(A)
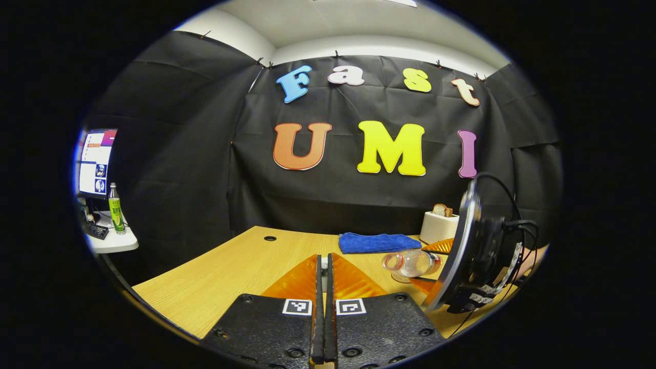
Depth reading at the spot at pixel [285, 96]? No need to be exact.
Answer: Around 82 centimeters.
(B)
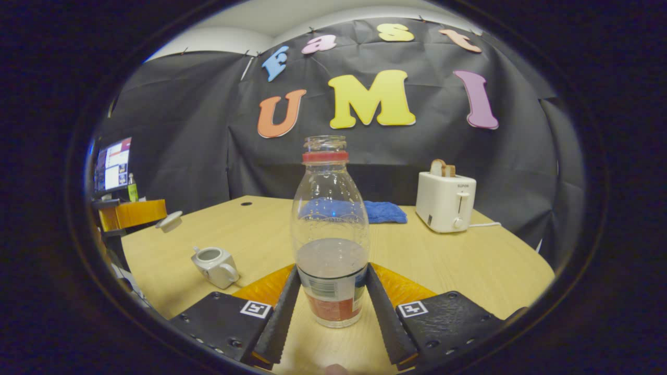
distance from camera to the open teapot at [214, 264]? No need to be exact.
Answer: Around 18 centimeters.
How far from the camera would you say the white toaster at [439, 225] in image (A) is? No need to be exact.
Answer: Around 50 centimeters.
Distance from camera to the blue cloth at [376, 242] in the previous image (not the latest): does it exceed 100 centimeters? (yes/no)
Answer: No.
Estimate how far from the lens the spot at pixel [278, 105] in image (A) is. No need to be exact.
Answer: Around 82 centimeters.
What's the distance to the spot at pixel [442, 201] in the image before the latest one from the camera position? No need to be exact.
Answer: Around 63 centimeters.
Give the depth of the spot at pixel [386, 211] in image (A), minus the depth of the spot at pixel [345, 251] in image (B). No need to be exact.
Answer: 56 centimeters.
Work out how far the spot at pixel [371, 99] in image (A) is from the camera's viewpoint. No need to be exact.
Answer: Around 72 centimeters.
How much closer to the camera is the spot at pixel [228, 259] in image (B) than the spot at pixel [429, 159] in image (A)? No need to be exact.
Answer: 44 centimeters.
